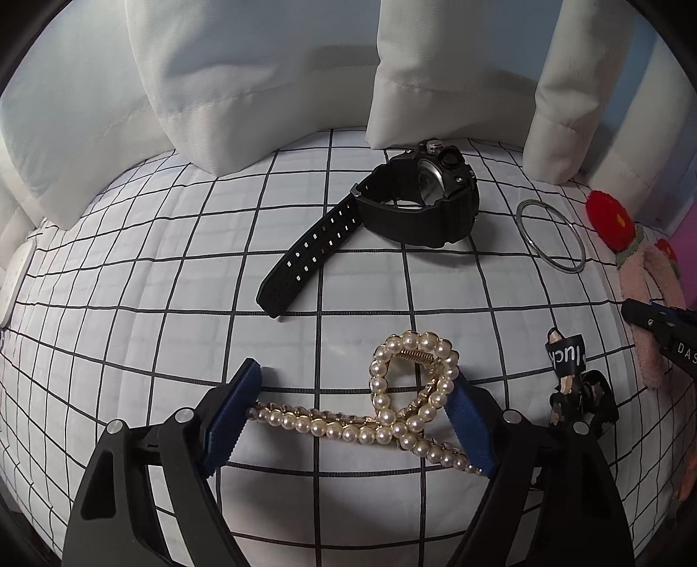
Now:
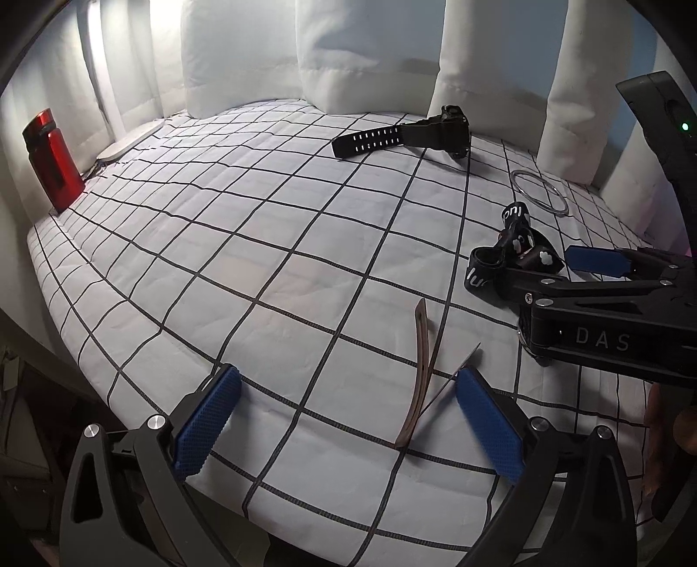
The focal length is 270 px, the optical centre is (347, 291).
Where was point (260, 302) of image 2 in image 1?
out of view
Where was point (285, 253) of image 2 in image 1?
[311, 550]
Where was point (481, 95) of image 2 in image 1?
[450, 92]
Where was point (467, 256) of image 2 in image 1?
hidden
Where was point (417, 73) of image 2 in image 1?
[339, 68]
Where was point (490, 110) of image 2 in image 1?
[459, 107]
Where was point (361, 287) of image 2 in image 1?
[422, 554]
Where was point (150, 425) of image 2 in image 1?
on the gripper
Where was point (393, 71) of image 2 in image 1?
[301, 75]
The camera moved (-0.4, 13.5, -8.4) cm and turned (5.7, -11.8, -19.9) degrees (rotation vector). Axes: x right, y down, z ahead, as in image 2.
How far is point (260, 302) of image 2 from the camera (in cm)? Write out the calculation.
Same point in image 1: out of view, so can't triangulate
Estimated depth ≈ 13.6 cm
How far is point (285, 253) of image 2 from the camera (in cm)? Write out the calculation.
Same point in image 1: (311, 550)
Lens distortion: too large to triangulate
Estimated depth ≈ 15.6 cm
